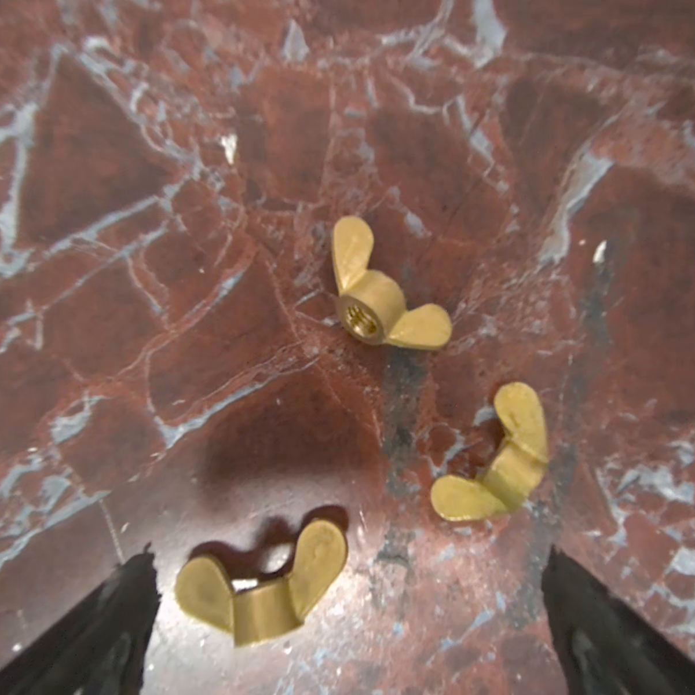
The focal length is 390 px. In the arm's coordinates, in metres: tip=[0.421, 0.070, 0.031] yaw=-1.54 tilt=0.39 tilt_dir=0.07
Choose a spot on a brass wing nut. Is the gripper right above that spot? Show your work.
Brass wing nut: pixel (377, 319)
Where the gripper would land: (342, 542)
Gap right in the picture ≈ 0.009 m
Gap up in the picture ≈ 0.057 m
Picture right, in the arm's axes = (cos(yaw), sin(yaw)) = (cos(-1.54), sin(-1.54)) = (0.031, -1.000)
Picture up, in the arm's axes = (-sin(yaw), cos(yaw)) = (1.000, 0.031)
Move = gap right × picture right + gap up × picture up = 0.009 × (0.031, -1.000) + 0.057 × (1.000, 0.031) = (0.057, -0.007) m
Target = tip + move = (0.421, 0.070) + (0.057, -0.007) = (0.478, 0.063) m
Length of the move = √(0.057² + (-0.007)²) = 0.057 m
Lined up (within 0.02 m)? 0.057 ≥ 0.02, so no
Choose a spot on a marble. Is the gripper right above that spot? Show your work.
Marble: pixel (87, 375)
Where the gripper would land: (342, 542)
Gap right in the picture ≈ -0.071 m
Gap up in the picture ≈ 0.042 m
Picture right, in the arm's axes = (cos(yaw), sin(yaw)) = (cos(-1.54), sin(-1.54)) = (0.031, -1.000)
Picture up, in the arm's axes = (-sin(yaw), cos(yaw)) = (1.000, 0.031)
Move = gap right × picture right + gap up × picture up = -0.071 × (0.031, -1.000) + 0.042 × (1.000, 0.031) = (0.040, 0.072) m
Target = tip + move = (0.421, 0.070) + (0.040, 0.072) = (0.461, 0.142) m
Length of the move = √(0.040² + 0.072²) = 0.082 m
Lined up (within 0.02 m)? 0.082 ≥ 0.02, so no
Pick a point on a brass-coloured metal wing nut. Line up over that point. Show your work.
Brass-coloured metal wing nut: pixel (466, 500)
Where the gripper would land: (342, 542)
Gap right in the picture ≈ 0.033 m
Gap up in the picture ≈ 0.011 m
Picture right, in the arm's axes = (cos(yaw), sin(yaw)) = (cos(-1.54), sin(-1.54)) = (0.031, -1.000)
Picture up, in the arm's axes = (-sin(yaw), cos(yaw)) = (1.000, 0.031)
Move = gap right × picture right + gap up × picture up = 0.033 × (0.031, -1.000) + 0.011 × (1.000, 0.031) = (0.012, -0.033) m
Target = tip + move = (0.421, 0.070) + (0.012, -0.033) = (0.433, 0.037) m
Length of the move = √(0.012² + (-0.033)²) = 0.035 m
Lined up already (within 0.02 m)? 0.035 ≥ 0.02, so no
